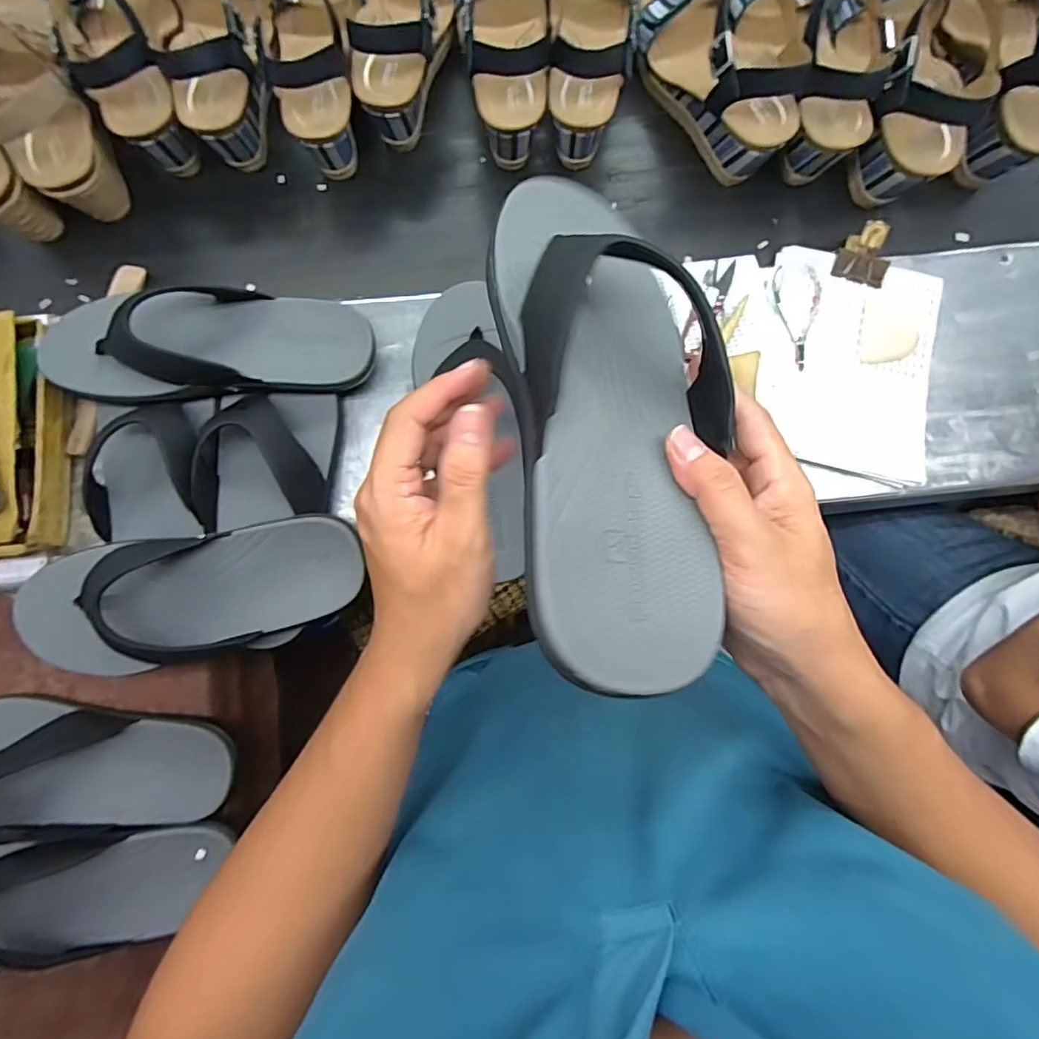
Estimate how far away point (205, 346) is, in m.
0.441
